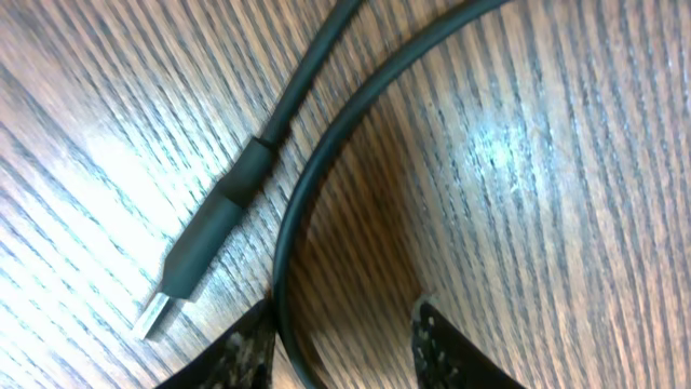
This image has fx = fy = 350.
Prompt: Measure how far the USB plug at (200, 251) is from the gripper's fingertips. I need it in centimetres.
Response: about 4.1 centimetres

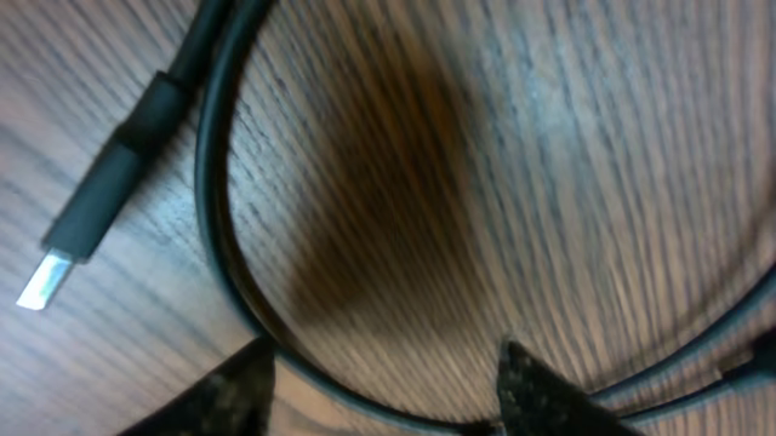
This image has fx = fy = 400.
Prompt: Measure how far the USB plug at (91, 224) is from the gripper's fingertips. I need it in centimetres.
Response: about 7.1 centimetres

